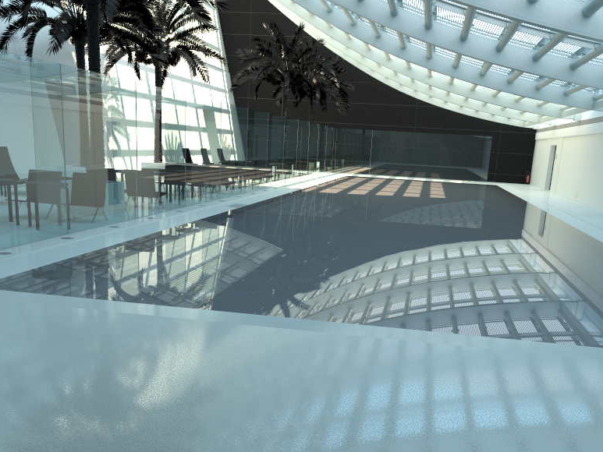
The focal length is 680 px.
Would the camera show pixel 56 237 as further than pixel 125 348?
Yes

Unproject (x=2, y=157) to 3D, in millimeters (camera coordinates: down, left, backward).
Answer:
(-926, 4120, -9725)

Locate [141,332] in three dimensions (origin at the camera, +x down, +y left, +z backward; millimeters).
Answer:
(929, 1405, -5917)

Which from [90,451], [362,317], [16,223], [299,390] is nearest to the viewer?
[90,451]

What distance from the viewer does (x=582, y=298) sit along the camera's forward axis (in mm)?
8621

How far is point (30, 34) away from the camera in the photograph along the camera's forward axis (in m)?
19.2

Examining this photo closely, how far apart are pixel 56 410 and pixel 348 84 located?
38198 mm

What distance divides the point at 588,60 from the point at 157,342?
553 inches

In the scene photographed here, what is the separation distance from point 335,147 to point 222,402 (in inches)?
1543

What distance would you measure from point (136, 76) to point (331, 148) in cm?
1580

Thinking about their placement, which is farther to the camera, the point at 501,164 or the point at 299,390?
the point at 501,164

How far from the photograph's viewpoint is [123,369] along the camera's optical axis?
4912 mm

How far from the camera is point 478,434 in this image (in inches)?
159

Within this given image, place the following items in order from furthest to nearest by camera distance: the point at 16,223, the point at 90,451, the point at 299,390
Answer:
the point at 16,223 → the point at 299,390 → the point at 90,451

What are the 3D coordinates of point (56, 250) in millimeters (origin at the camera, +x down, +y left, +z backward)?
(366, 3566, -10026)

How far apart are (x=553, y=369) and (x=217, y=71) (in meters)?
39.1

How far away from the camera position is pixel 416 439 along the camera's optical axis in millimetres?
3927

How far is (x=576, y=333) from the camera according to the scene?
22.5 ft

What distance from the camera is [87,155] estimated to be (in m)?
12.1

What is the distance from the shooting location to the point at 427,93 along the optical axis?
36611mm

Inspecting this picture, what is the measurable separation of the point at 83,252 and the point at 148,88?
18.1 feet

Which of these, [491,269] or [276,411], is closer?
[276,411]

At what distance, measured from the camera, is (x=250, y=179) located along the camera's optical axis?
912 inches
